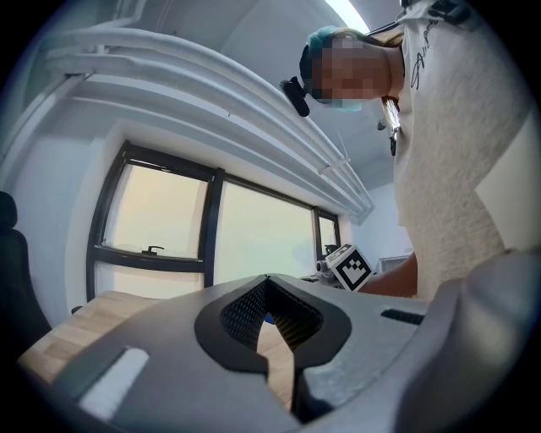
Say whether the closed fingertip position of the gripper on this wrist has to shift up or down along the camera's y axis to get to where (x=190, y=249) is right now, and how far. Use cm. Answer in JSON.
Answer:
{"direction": "down", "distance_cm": 21.8}

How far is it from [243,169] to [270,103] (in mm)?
596

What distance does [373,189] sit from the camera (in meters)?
2.648

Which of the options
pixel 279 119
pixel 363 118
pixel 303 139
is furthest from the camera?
pixel 363 118

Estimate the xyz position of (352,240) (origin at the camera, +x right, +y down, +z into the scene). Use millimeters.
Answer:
(1696, 510, 2231)

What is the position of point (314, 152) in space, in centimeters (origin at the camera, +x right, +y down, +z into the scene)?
(48.5, -62.6, 117.7)

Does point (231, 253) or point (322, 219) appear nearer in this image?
point (231, 253)

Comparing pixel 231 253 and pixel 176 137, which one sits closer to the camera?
pixel 176 137

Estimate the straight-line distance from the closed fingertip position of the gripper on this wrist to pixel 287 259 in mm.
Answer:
1479

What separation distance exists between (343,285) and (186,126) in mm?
1211

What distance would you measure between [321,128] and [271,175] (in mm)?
1731

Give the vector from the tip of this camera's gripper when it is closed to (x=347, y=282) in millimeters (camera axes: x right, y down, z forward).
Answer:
(132, 64, 75)

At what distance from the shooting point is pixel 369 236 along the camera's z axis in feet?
8.348

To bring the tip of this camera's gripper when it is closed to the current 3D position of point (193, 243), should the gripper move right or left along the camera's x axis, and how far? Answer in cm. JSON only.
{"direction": "left", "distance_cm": 58.9}

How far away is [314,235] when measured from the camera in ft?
6.267

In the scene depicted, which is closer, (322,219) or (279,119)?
(279,119)

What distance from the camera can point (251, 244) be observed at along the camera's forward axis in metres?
1.235

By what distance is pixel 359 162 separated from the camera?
108.34 inches

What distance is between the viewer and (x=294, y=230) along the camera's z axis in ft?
5.510

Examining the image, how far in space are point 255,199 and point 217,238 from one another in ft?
1.967

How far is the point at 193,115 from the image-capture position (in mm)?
764

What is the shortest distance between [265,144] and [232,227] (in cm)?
83.3

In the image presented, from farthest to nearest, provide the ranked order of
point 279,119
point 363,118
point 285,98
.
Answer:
1. point 363,118
2. point 279,119
3. point 285,98

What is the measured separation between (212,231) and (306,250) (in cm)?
130.8

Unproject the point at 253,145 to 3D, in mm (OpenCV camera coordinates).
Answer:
(-125, -647, 1104)

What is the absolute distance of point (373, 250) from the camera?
2.395 meters

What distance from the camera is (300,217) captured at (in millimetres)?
1834
